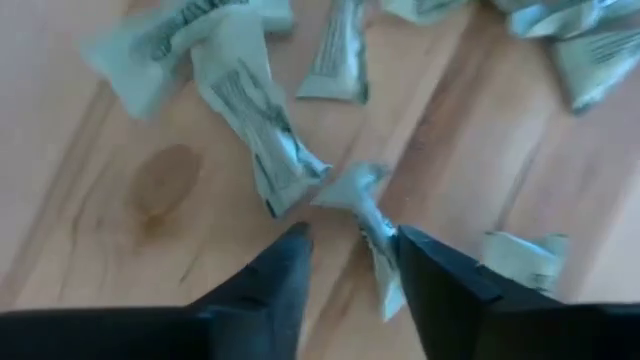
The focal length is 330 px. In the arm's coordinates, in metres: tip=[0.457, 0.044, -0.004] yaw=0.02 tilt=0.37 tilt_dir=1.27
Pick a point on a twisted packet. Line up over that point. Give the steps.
Twisted packet: at (385, 270)
Going straight down, the gripper lands at: (357, 236)
Offset right in the image ≈ 0.009 m
Offset up in the image ≈ -0.010 m
Image right, in the arm's axes = (cos(yaw), sin(yaw)) = (cos(0.02), sin(0.02)) = (1.000, 0.020)
Image up, in the arm's axes = (-sin(yaw), cos(yaw)) = (-0.020, 1.000)
Move = offset right × image right + offset up × image up = 0.009 × (1.000, 0.020) + (-0.010) × (-0.020, 1.000) = (0.009, -0.010) m
Goal = tip + move = (0.457, 0.044) + (0.009, -0.010) = (0.466, 0.034) m
Length of the move = √(0.009² + (-0.010)²) = 0.013 m
Already lined up (within 0.02 m)? 0.013 < 0.02, so yes
